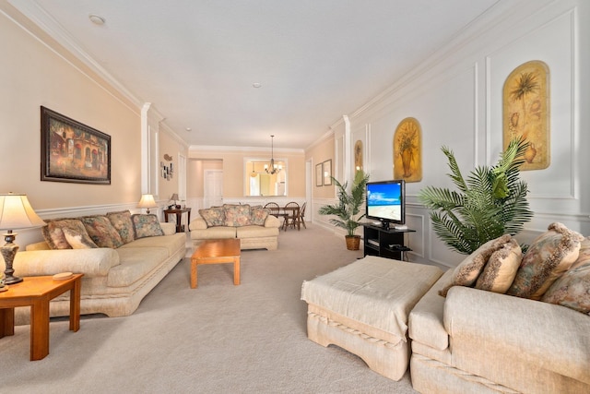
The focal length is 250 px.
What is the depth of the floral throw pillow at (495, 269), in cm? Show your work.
Opposite edges: (516, 240), (488, 291)
Physical size ~ 29.7 cm
Size in the image = sqrt((516 - 488)**2 + (291 - 240)**2) = 58 px
Depth = focal length * physical size / size in the image = 250 * 29.7 / 58 = 128.0 cm
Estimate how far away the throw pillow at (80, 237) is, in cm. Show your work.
Opposite edges: (65, 239), (98, 246)
Physical size ~ 31.1 cm
Size in the image = sqrt((98 - 65)**2 + (246 - 239)**2) = 34 px
Depth = focal length * physical size / size in the image = 250 * 31.1 / 34 = 228.7 cm
